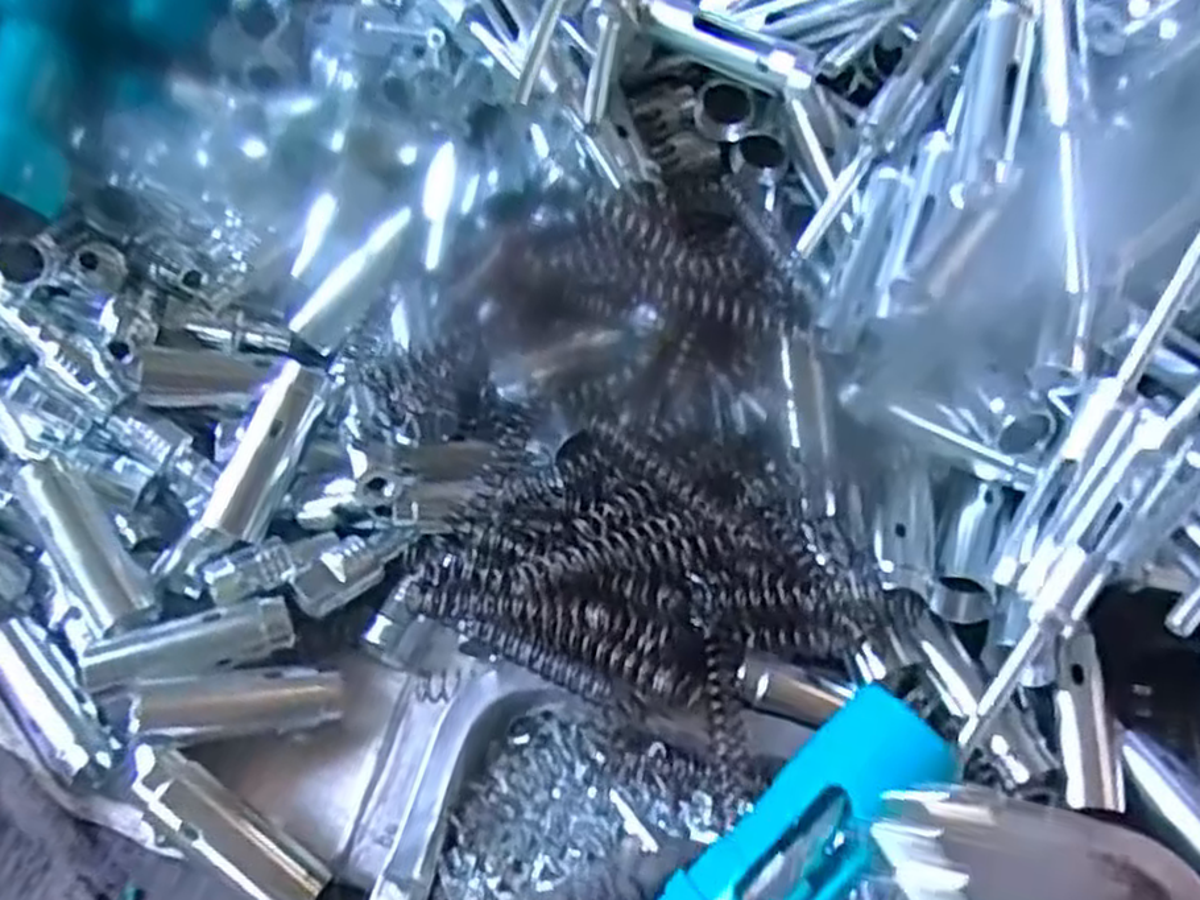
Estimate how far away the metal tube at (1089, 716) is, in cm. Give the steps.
Edge pixels: (1081, 623), (1102, 809)
Physical span: about 6.5 cm
Apparent span = sqrt((1102 - 1081)^2 + (809 - 623)^2) = 187 px
Focal length: about 950 px
Distance from the camera = focal length * physical span / apparent span = 950 * 6.5 / 187 = 33.0 cm
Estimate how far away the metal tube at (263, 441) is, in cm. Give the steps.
Edge pixels: (310, 367), (224, 535)
Physical span: about 7.3 cm
Apparent span = sqrt((310 - 224)^2 + (535 - 367)^2) = 189 px
Distance from the camera = focal length * physical span / apparent span = 950 * 7.3 / 189 = 36.7 cm
